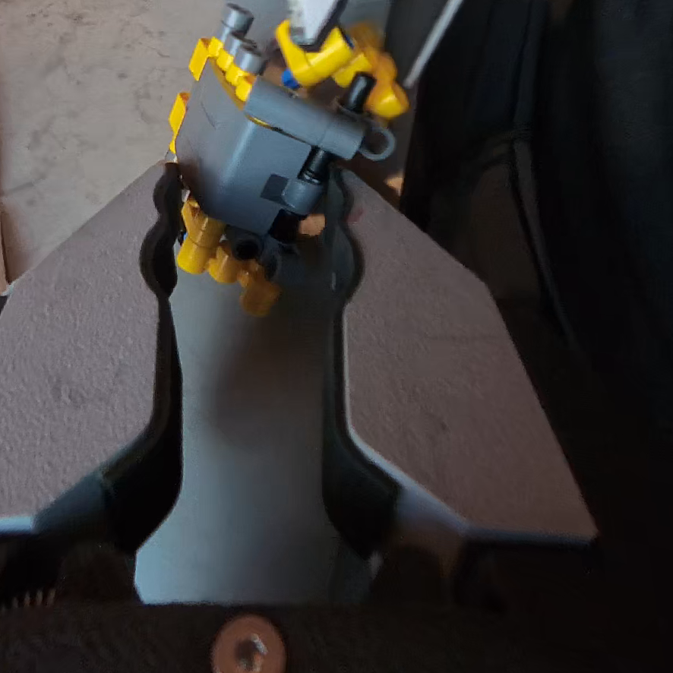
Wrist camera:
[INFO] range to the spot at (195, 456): 152 millimeters
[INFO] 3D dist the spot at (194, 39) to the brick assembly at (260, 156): 75 millimeters
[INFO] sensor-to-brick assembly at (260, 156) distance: 118 millimeters
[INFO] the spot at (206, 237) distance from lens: 135 millimeters
